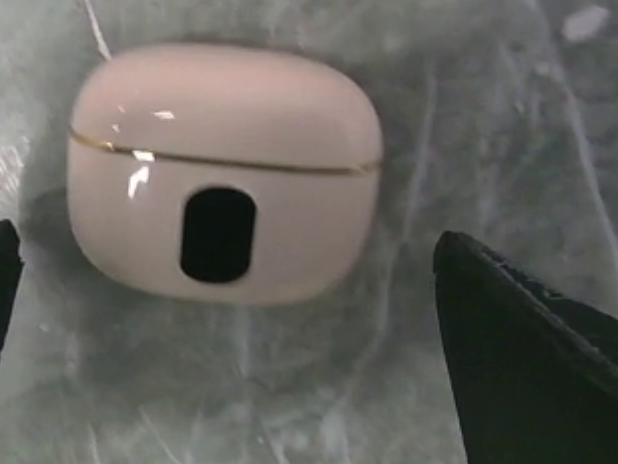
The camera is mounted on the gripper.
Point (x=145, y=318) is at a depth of 16.5 cm.
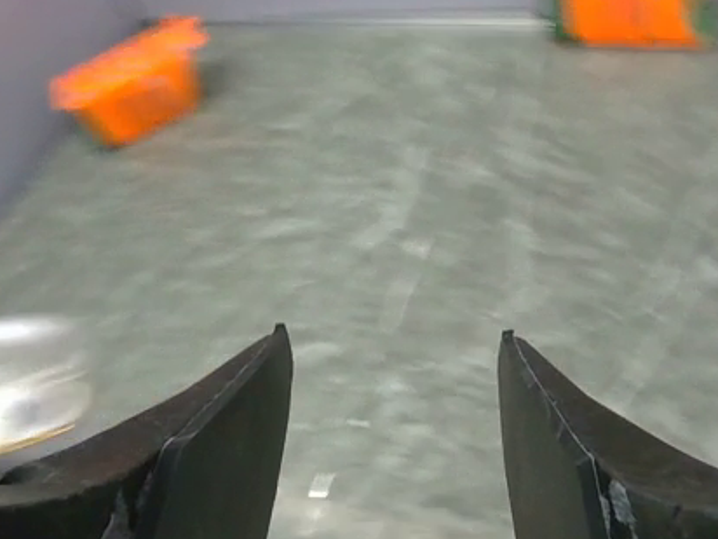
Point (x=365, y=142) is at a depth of 65.4 cm.
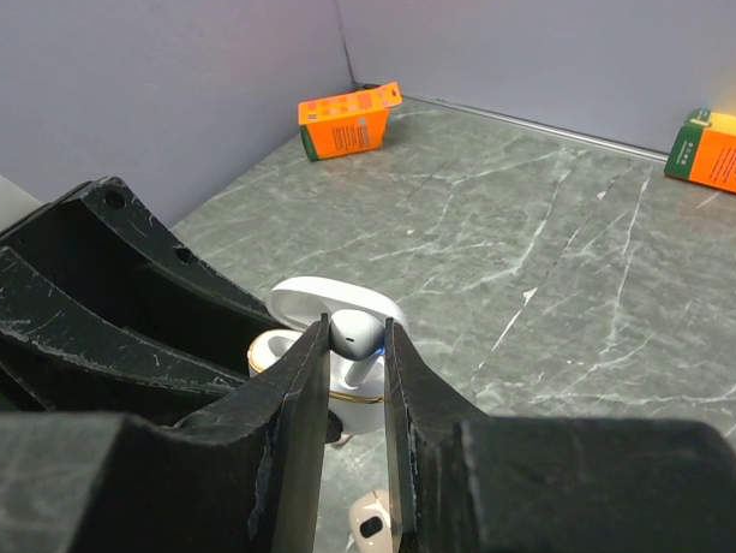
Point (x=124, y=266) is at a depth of 18.1 cm.
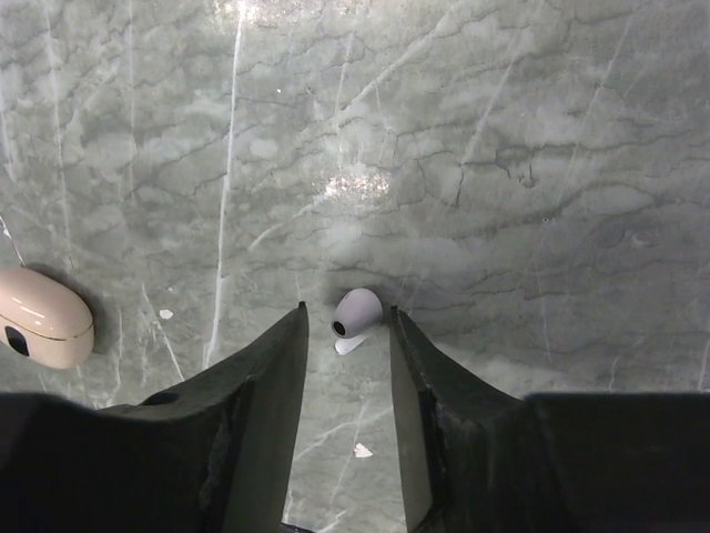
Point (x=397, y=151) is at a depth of 12.7 cm.
